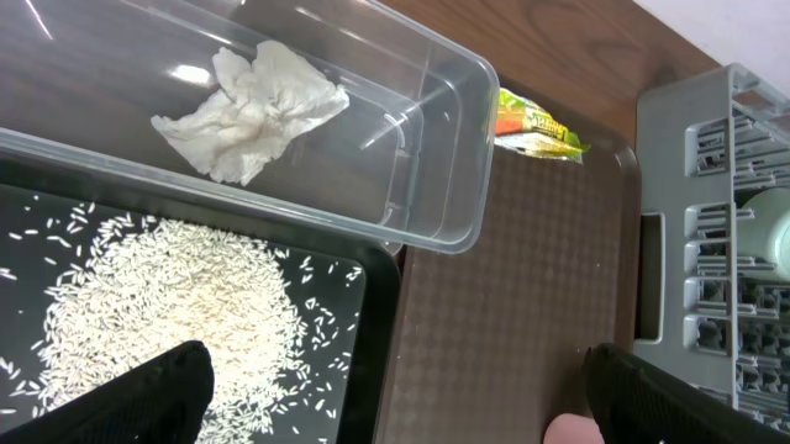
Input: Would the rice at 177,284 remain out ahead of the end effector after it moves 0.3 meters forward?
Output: No
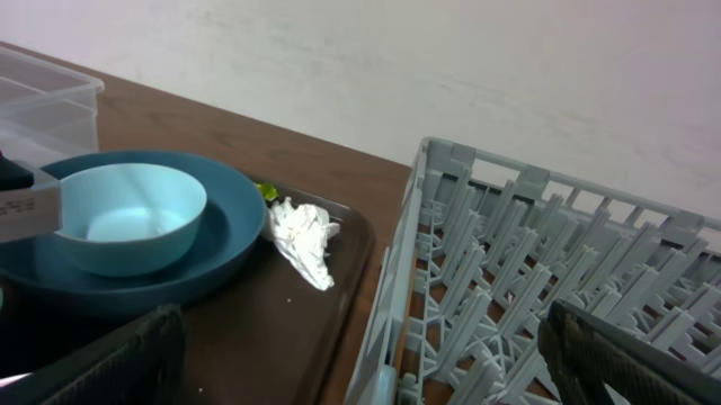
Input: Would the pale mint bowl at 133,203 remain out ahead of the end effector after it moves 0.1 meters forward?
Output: Yes
